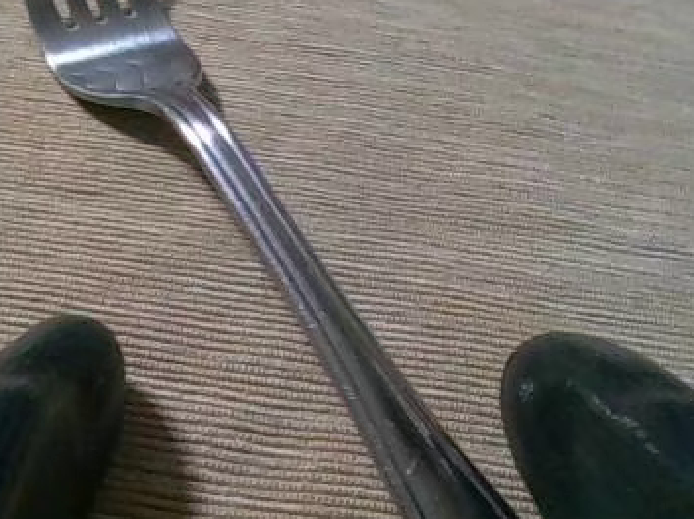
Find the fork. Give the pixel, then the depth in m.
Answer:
[209,156], 0.125 m

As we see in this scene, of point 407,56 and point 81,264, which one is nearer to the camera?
point 81,264

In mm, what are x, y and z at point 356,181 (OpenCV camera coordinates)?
(1, -13, 131)

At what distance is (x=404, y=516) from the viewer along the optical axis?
9.6 cm

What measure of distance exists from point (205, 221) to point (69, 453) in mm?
50

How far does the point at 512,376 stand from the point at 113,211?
0.063 metres

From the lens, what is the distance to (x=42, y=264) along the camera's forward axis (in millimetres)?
110

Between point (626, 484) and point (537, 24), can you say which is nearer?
point (626, 484)

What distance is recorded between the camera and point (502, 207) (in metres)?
0.133

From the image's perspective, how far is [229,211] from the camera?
0.122 meters

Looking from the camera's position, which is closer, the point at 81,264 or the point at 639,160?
the point at 81,264

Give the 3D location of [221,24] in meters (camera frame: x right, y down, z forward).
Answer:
(-0.025, -0.046, 0.155)

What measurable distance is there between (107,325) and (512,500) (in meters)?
0.058

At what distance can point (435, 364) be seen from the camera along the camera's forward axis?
10.9 cm

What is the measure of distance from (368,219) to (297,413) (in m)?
0.036

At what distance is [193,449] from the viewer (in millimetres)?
98

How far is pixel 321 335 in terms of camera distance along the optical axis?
112 millimetres

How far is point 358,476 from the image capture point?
9.9 centimetres
